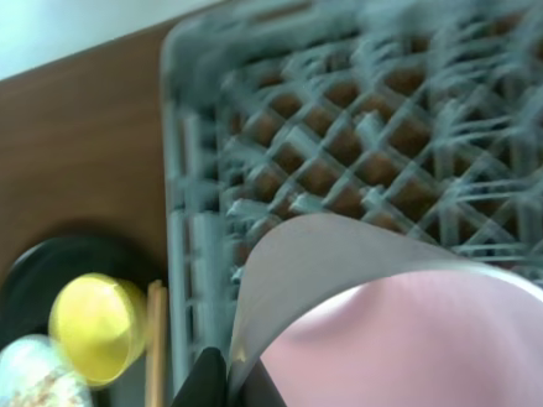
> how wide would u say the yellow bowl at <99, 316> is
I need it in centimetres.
12.5 cm
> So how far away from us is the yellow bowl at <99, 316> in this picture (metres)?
0.495 m
